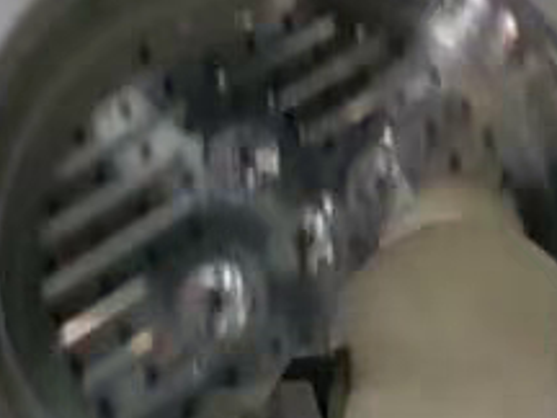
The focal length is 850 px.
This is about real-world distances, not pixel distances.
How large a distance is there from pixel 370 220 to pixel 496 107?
0.309 ft

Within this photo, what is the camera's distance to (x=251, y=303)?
0.42 m

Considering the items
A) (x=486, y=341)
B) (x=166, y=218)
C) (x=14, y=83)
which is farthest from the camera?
(x=166, y=218)

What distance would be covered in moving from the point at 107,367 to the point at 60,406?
0.085 feet

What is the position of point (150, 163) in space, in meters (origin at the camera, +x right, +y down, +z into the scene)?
(-0.060, -0.023, 0.432)

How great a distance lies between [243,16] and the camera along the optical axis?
451mm

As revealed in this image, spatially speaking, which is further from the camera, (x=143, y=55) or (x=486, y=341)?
(x=143, y=55)

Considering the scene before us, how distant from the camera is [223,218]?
1.408 feet

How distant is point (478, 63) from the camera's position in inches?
17.34

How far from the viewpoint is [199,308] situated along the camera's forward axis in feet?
1.38

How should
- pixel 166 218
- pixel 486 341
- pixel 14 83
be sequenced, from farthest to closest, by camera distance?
pixel 166 218
pixel 14 83
pixel 486 341

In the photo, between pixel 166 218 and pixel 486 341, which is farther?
pixel 166 218

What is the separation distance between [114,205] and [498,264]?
24.2cm

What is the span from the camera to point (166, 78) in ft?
1.45

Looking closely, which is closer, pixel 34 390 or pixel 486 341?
pixel 486 341

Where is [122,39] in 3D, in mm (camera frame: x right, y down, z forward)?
(-76, -85, 440)

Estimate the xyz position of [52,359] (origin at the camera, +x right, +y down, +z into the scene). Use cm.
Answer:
(-9.8, 6.7, 40.3)

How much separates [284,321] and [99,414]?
0.304ft

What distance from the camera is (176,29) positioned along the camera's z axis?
44.7 centimetres

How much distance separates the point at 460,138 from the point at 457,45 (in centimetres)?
5.0

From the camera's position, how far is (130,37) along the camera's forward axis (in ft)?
1.45

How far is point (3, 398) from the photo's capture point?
0.35 metres

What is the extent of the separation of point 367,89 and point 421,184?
5.9 centimetres
